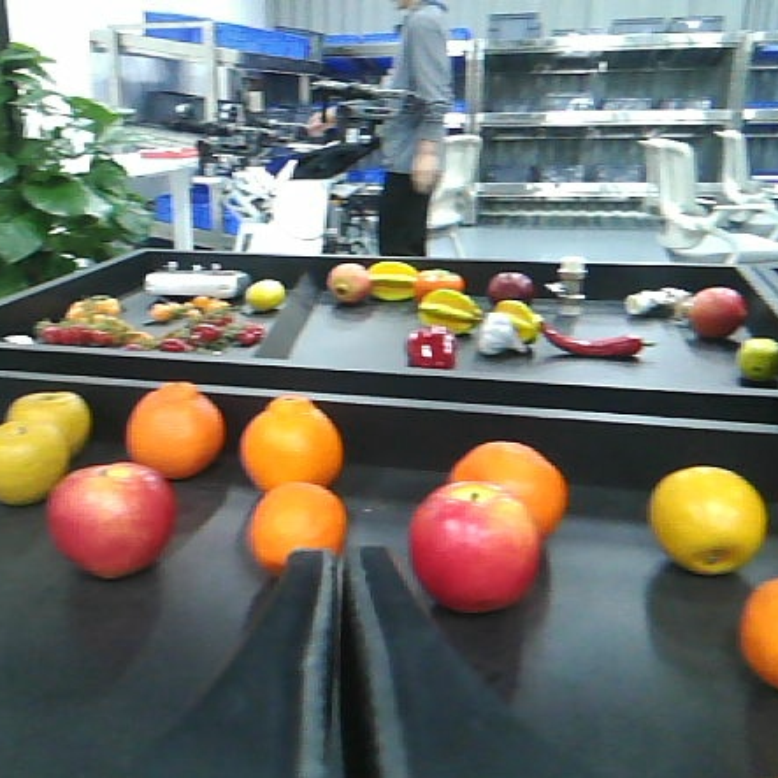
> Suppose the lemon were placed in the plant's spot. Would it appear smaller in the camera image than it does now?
yes
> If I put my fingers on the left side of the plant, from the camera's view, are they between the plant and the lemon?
no
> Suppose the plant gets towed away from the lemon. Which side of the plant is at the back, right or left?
right
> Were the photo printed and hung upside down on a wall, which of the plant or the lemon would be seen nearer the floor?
the plant
